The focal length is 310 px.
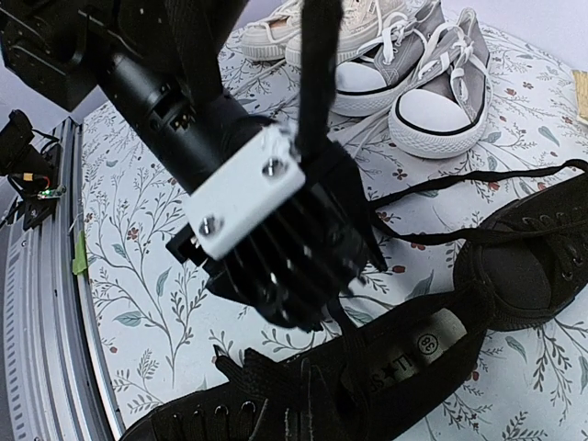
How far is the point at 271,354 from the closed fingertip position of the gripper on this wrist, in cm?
11.8

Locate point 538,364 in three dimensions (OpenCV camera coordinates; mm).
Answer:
(167, 100, 153)

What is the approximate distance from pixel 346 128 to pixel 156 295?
0.245 metres

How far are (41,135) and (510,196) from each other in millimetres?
815

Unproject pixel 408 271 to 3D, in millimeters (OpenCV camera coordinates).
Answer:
(82, 39, 216)

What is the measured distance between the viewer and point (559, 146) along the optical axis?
244mm

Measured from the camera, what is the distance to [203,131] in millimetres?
144

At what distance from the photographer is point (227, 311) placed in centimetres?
22.7

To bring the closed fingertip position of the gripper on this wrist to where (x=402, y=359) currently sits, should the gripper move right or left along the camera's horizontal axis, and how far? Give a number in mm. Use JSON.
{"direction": "right", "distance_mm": 59}

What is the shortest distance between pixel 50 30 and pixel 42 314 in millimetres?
296

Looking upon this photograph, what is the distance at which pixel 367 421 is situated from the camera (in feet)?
0.393

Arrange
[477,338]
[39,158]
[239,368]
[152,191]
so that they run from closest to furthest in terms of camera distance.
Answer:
1. [477,338]
2. [239,368]
3. [152,191]
4. [39,158]

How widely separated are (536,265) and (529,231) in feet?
0.072

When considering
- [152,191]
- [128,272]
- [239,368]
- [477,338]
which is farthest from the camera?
[152,191]

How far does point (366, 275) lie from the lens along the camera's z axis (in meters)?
0.222

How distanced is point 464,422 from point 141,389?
9.19 inches

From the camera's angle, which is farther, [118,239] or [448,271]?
[118,239]

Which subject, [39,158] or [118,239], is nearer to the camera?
[118,239]

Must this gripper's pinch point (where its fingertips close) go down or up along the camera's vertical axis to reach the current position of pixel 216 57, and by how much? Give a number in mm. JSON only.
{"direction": "up", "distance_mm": 128}

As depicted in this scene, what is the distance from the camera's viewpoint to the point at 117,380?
207 millimetres

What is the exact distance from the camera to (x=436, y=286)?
0.205m

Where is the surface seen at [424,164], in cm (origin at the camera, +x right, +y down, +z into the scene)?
(11.8, -4.9, 26.7)

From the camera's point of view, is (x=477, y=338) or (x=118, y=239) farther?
(x=118, y=239)

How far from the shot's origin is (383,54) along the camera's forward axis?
296 mm

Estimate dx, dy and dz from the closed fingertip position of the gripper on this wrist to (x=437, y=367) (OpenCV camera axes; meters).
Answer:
(0.067, 0.020, 0.035)

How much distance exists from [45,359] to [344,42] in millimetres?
501

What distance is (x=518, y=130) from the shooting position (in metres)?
0.268
